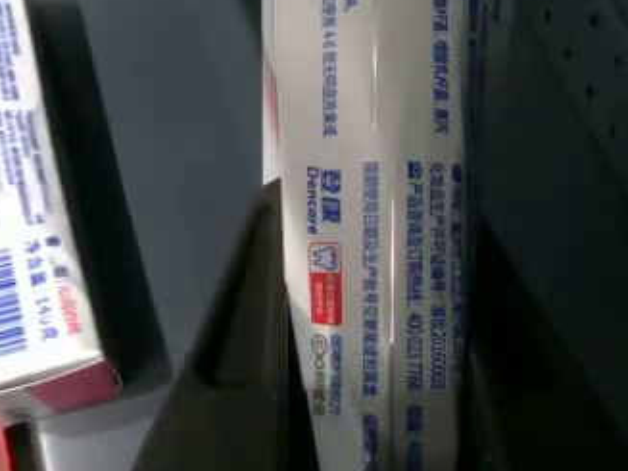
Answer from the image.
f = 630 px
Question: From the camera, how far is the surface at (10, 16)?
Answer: The surface at (10, 16) lies at roughly 224 millimetres from the camera.

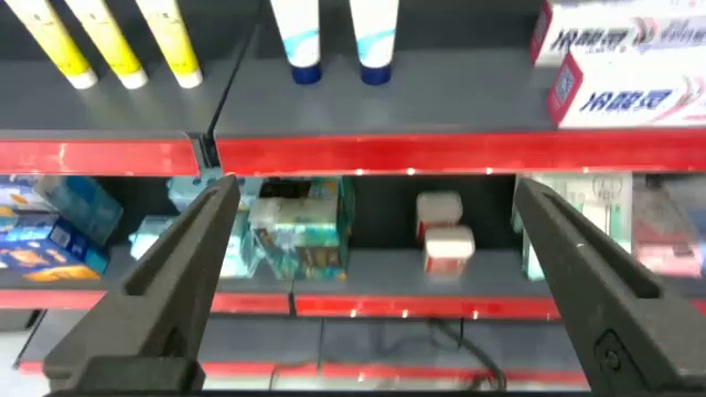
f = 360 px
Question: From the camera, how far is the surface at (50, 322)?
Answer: The surface at (50, 322) lies at roughly 1060 millimetres from the camera.

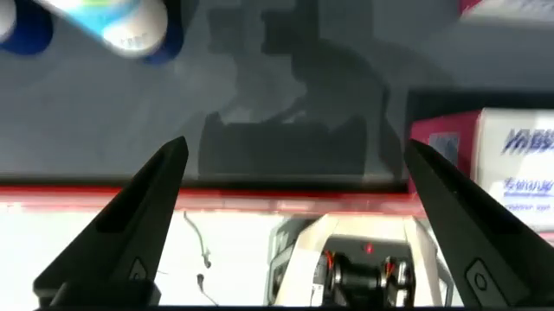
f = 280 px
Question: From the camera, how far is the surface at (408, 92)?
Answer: The surface at (408, 92) lies at roughly 164 millimetres from the camera.

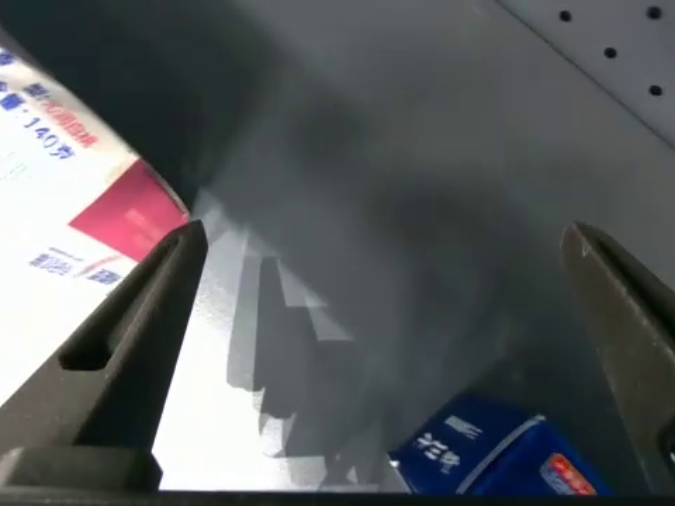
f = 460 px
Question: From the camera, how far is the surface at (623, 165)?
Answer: The surface at (623, 165) lies at roughly 213 millimetres from the camera.

